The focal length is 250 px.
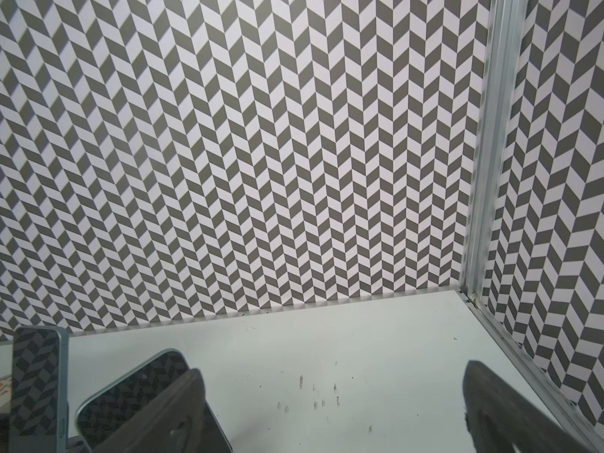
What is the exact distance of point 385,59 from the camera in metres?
0.377

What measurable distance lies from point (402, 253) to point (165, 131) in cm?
47.1

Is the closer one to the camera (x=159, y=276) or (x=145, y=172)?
(x=145, y=172)

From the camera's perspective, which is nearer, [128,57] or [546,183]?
[546,183]

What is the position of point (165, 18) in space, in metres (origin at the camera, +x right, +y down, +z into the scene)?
(-0.190, -0.274, 0.383)

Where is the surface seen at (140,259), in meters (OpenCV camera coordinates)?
(-0.317, 0.064, 0.525)

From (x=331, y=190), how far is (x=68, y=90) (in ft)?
1.416

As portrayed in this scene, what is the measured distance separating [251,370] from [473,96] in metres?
0.538

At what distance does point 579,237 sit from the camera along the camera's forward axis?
275 mm

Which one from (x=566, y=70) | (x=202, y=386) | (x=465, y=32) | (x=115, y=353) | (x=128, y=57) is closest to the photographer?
(x=202, y=386)

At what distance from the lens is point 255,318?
1.662 feet

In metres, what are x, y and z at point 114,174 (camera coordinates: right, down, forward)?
(-0.322, -0.082, 0.469)

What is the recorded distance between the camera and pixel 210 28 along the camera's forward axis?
38.3cm

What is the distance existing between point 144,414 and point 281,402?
0.324m

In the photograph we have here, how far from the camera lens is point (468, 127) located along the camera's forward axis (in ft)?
1.311

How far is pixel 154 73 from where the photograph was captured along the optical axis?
1.348 ft

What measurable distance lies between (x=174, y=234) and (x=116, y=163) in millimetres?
144

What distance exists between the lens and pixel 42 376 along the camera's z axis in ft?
0.901

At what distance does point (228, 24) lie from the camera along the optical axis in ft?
1.245

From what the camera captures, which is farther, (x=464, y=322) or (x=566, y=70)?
(x=464, y=322)

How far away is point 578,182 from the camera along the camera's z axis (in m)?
0.270

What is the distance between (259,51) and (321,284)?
15.56 inches

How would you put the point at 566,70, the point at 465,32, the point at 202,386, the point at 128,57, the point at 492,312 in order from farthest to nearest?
the point at 492,312
the point at 128,57
the point at 465,32
the point at 566,70
the point at 202,386
